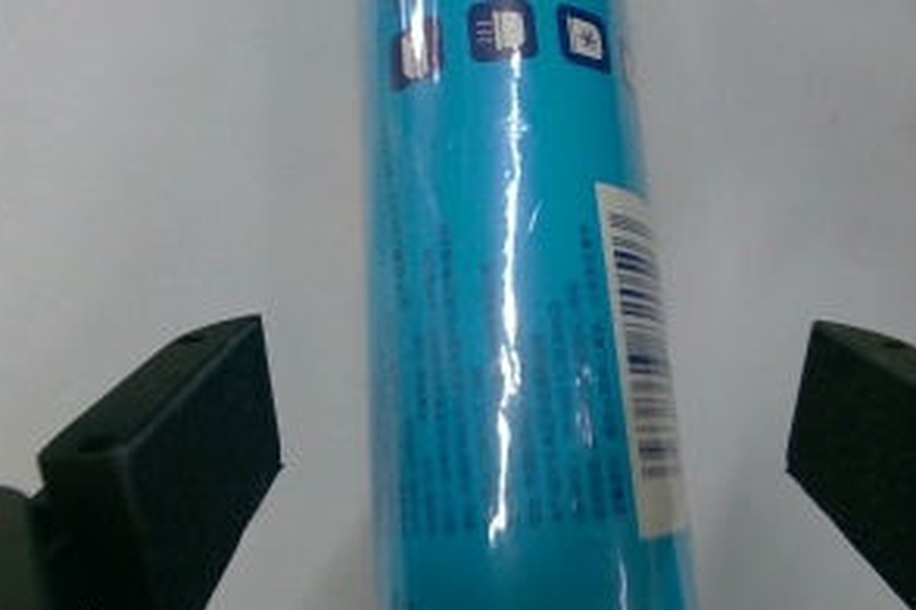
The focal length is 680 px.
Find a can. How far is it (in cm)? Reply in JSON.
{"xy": [515, 387], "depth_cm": 10.8}
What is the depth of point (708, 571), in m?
0.159
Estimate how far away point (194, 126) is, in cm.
17.9
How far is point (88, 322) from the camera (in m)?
0.168
